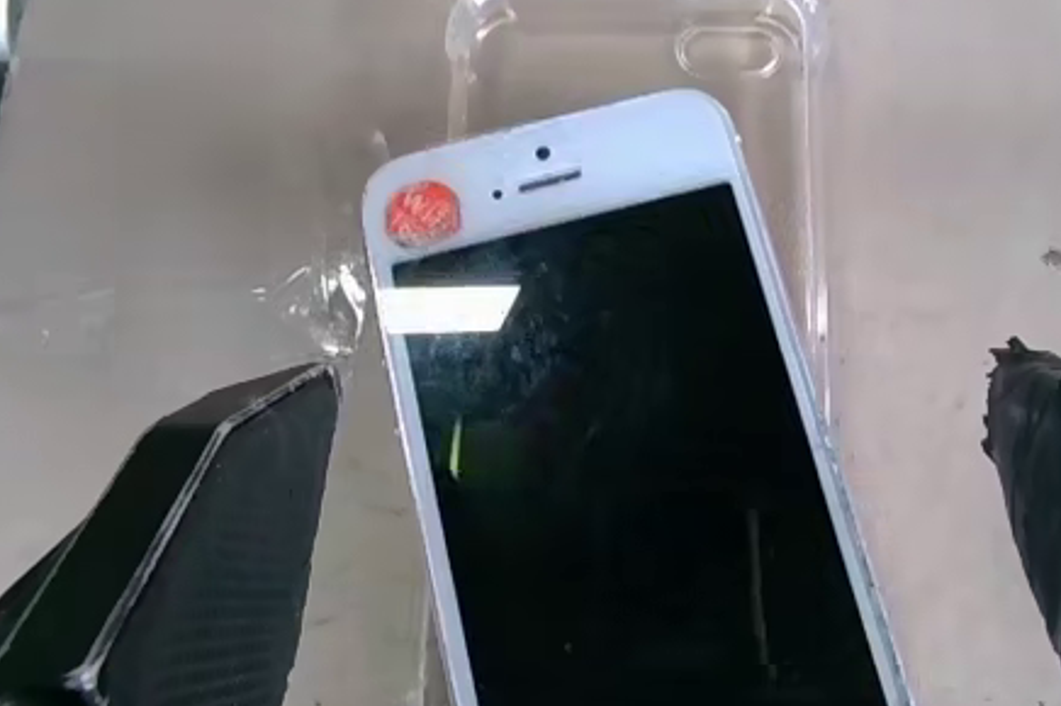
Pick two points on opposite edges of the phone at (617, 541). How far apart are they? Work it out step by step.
Actual size ≈ 5.5 cm
Edges: (433, 586), (833, 489)
Apparent size = √((833 − 433)² + (586 − 489)²) = 412 px
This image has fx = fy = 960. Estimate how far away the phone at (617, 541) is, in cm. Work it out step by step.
Depth = focal length × actual size / apparent size = 960 × 5.5 / 412 = 12.8 cm
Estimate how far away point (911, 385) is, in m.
0.15
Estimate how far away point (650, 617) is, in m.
0.13
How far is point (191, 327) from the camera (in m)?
0.15
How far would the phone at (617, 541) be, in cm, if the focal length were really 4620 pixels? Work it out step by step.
Depth = focal length × actual size / apparent size = 4620 × 5.5 / 412 = 61.7 cm
